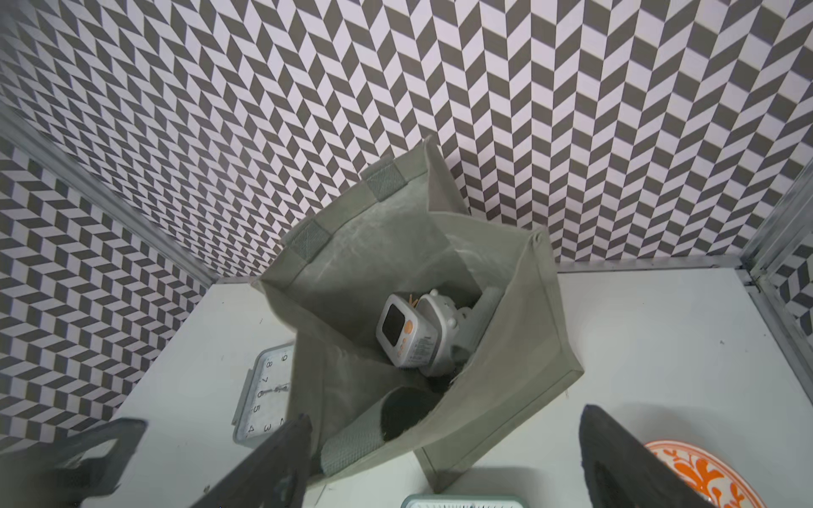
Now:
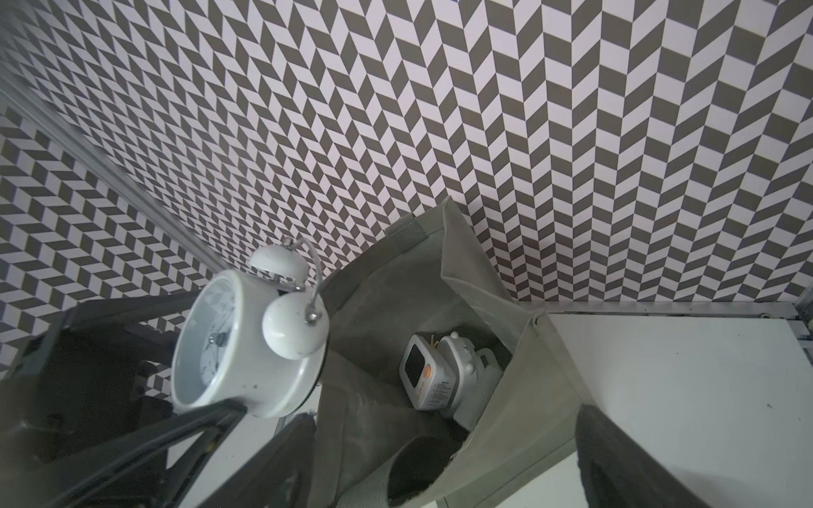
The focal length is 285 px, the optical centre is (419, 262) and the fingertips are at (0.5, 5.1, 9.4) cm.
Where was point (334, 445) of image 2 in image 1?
[313, 395]
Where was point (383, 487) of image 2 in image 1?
[375, 424]
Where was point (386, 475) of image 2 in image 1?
[377, 413]
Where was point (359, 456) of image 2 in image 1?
[341, 407]
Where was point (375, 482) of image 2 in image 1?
[363, 422]
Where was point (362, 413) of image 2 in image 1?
[341, 364]
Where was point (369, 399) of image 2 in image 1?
[348, 353]
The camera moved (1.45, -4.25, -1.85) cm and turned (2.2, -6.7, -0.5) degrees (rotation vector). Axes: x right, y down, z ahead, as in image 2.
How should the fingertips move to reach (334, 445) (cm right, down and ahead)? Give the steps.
Same point in image 1: (313, 395)
Lens distortion: small, but non-square pixels can throw off triangulation
Depth by eye: about 24.7 cm
Right of the camera: about -7.5 cm
Down from the camera: about 14.8 cm
Offset = (right, down, depth) - fingertips = (-7.5, 14.8, 24.7) - (0.5, 5.1, 9.4) = (-8.0, 9.7, 15.3) cm
Between the fingers? no
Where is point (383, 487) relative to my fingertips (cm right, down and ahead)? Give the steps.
Same point in image 1: (375, 424)
Lens distortion: small, but non-square pixels can throw off triangulation
Depth by eye: about 19.3 cm
Right of the camera: about -2.5 cm
Down from the camera: about 14.3 cm
Offset = (right, down, depth) - fingertips = (-2.5, 14.3, 19.3) - (0.5, 5.1, 9.4) = (-3.0, 9.2, 9.9) cm
Between the fingers? no
